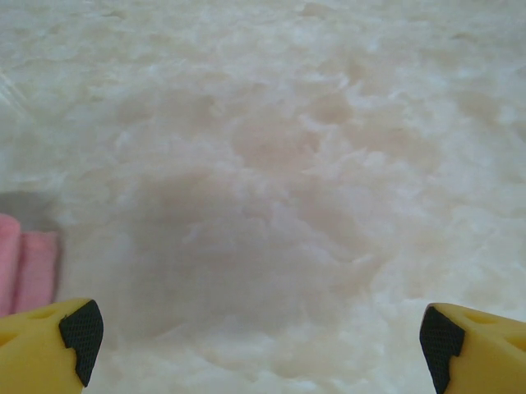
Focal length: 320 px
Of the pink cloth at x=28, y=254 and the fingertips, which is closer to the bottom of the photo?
the fingertips

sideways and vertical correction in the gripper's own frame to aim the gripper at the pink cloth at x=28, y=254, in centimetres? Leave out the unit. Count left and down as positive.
14.3, 4.5

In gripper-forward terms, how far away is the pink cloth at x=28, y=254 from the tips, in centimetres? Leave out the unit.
9.3

